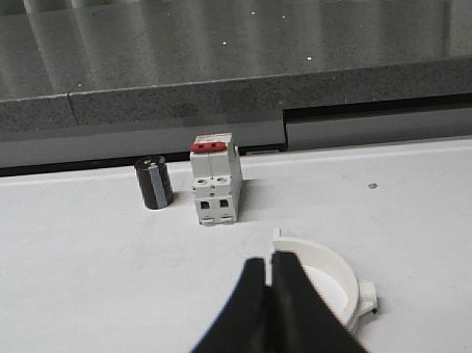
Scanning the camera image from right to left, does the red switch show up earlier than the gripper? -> no
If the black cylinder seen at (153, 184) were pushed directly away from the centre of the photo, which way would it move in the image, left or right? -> left
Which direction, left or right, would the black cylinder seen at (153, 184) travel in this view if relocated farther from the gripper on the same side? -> left
